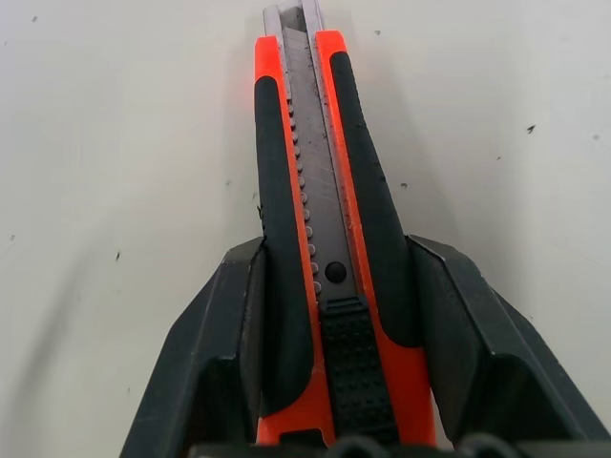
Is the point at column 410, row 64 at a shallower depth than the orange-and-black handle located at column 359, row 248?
No.
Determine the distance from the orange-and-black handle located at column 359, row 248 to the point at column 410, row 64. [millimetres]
69 millimetres.
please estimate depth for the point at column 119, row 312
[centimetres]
9.9 centimetres.
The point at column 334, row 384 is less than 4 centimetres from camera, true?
No.
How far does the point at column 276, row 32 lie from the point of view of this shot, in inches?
4.8 inches.
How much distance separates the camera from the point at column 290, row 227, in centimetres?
9.0 centimetres.
